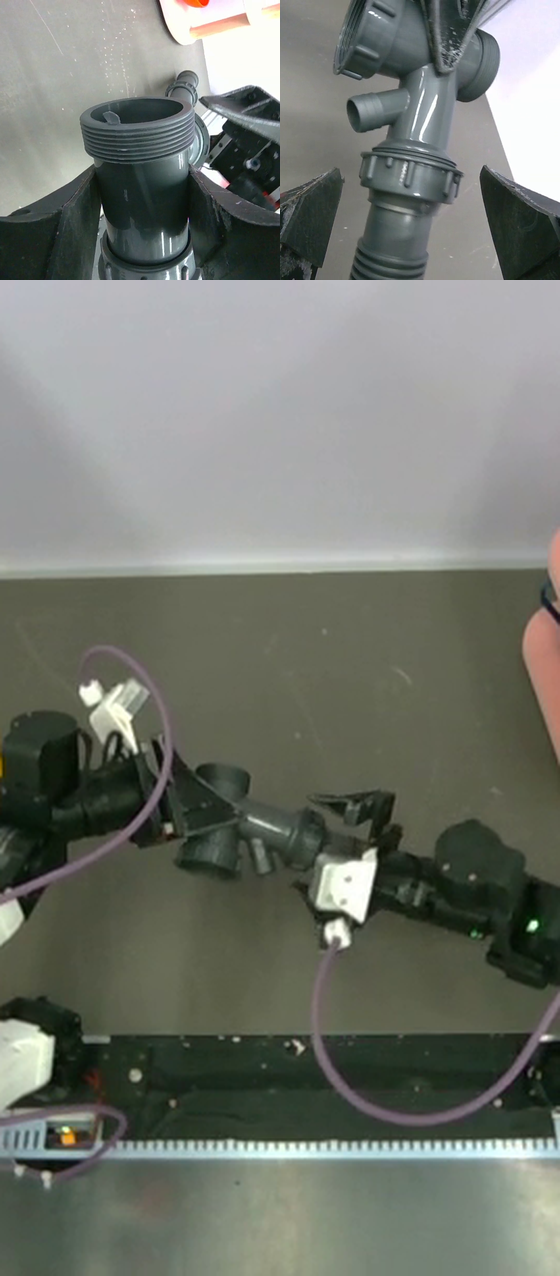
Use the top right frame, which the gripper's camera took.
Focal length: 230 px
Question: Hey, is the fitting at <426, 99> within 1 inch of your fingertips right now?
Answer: no

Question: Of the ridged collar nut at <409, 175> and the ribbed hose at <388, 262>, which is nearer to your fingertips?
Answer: ridged collar nut

